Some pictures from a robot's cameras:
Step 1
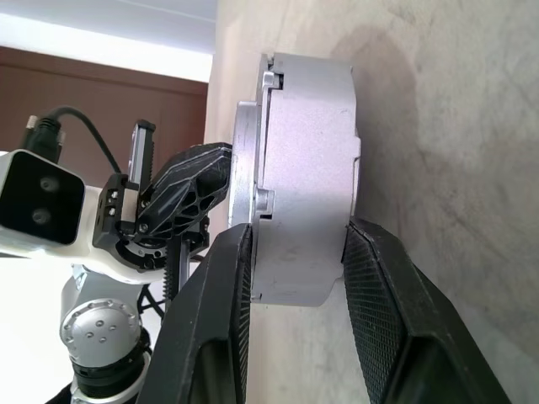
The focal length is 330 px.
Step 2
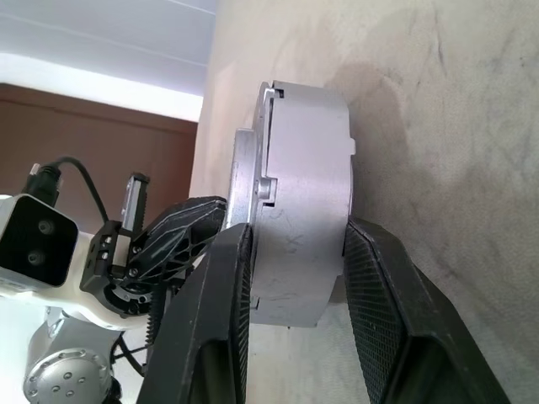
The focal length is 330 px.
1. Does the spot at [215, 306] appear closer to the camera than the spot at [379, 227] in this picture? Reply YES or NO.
YES
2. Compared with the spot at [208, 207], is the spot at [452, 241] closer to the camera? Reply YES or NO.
YES
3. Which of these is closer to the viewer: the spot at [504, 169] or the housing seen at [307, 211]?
The spot at [504, 169]
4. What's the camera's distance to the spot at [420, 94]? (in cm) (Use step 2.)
8.9 centimeters
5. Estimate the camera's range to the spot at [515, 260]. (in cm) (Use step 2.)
6.3 centimeters
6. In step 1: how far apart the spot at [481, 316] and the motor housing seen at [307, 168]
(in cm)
5.3 centimeters
